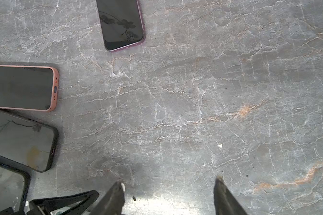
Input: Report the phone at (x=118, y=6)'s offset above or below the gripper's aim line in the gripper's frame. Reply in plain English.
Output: Relative to where the jaws point in the wrist view, the phone at (x=118, y=6) is 0.095 m up.
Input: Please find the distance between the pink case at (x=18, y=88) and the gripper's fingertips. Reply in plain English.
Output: The pink case at (x=18, y=88) sits 0.336 m from the gripper's fingertips.
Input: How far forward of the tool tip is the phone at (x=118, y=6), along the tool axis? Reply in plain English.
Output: Along the gripper's pointing direction, the phone at (x=118, y=6) lies ahead of the fingertips by 0.247 m.
